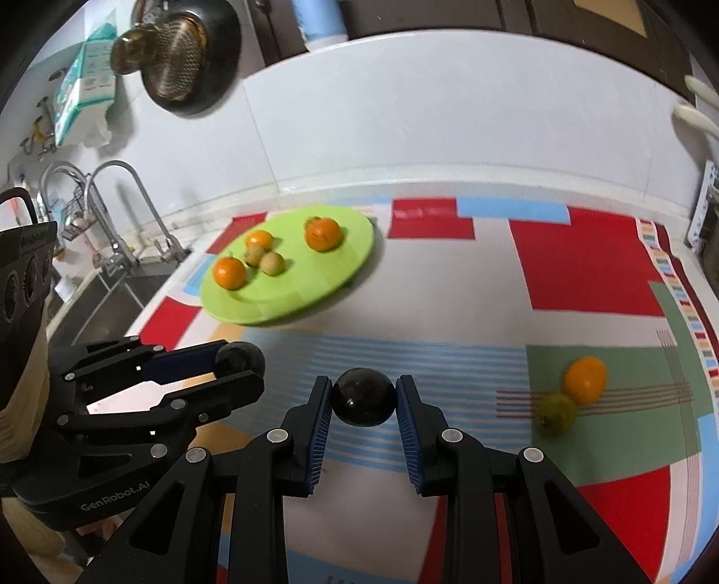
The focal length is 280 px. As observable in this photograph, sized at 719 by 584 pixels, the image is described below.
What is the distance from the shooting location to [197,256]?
0.411m

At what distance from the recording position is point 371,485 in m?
0.140

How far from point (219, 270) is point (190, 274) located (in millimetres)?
111

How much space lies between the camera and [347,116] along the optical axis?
29.2 centimetres

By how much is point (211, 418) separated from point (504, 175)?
14.97 inches

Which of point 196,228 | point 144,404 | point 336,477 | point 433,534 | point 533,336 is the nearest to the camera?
point 433,534

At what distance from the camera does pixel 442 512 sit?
0.120m

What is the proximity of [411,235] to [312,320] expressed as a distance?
0.154 meters

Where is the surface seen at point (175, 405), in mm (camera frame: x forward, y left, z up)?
(90, 78, -40)

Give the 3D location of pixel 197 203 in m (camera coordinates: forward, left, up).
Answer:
(0.453, 0.333, 0.212)

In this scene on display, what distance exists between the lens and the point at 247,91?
277 mm

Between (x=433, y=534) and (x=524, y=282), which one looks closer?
(x=433, y=534)

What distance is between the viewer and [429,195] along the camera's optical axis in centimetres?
33.3

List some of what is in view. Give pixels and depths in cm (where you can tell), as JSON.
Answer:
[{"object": "dark pan", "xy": [179, 67]}, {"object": "green fruit", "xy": [557, 413], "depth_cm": 12.3}]

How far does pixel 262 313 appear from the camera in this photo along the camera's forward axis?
243 mm

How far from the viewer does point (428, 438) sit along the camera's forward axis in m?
0.074

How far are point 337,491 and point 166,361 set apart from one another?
124 mm

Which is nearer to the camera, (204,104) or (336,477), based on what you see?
(336,477)
